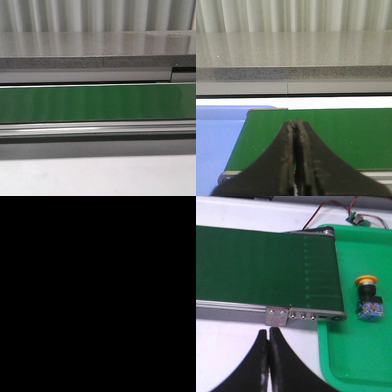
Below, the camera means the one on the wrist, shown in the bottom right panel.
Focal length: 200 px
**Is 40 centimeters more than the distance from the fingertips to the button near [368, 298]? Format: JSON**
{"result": true}

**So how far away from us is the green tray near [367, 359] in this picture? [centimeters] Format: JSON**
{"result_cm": 30.5}

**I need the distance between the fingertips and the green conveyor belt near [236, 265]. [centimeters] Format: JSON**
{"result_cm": 20.4}

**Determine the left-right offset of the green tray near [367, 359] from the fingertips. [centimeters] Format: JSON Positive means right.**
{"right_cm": 14.8}

